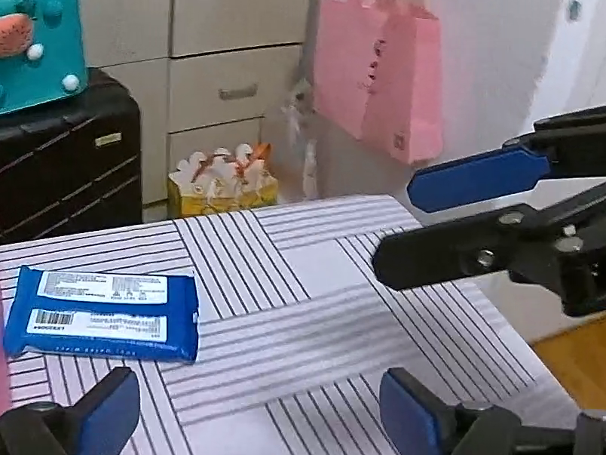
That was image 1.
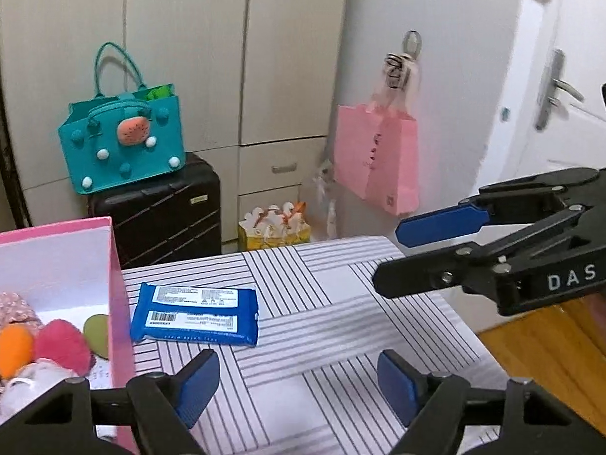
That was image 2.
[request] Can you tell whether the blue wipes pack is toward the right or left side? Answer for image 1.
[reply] Left.
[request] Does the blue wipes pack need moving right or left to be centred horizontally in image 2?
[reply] Right.
